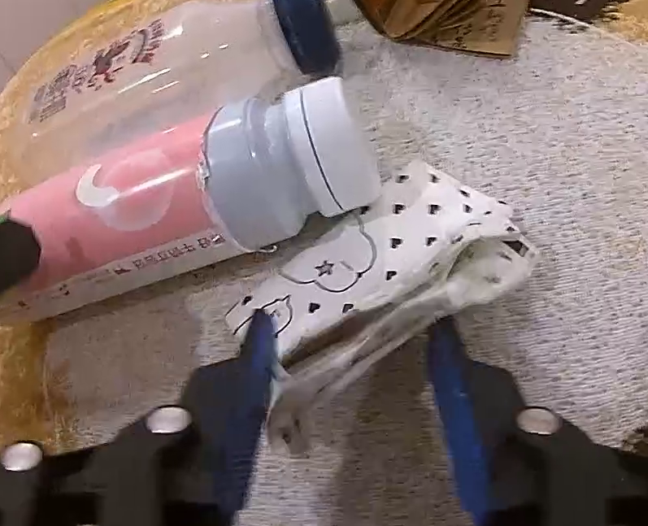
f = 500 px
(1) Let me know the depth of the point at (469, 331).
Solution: It's 0.133 metres away.
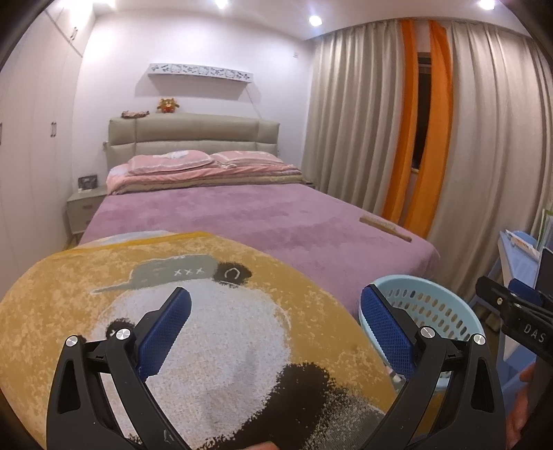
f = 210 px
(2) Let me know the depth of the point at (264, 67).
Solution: It's 2.069 metres away.
